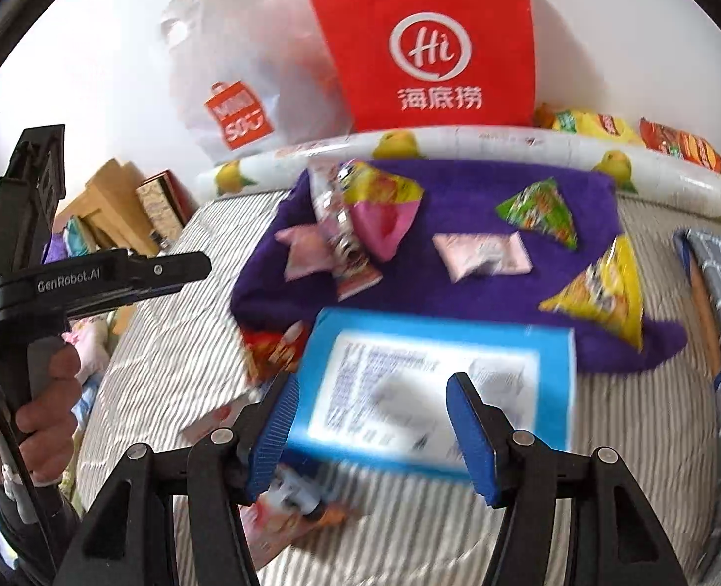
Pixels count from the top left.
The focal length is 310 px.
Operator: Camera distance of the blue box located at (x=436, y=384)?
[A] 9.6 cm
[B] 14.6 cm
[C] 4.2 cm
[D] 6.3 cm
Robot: B
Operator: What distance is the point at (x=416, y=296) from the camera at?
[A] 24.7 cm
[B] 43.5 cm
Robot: A
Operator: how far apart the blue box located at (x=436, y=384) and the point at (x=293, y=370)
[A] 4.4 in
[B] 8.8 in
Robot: A
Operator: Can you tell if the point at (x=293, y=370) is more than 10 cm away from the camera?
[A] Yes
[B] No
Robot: A
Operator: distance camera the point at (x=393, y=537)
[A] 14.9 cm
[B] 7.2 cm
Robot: A
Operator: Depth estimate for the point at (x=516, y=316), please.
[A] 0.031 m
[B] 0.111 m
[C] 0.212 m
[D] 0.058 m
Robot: C
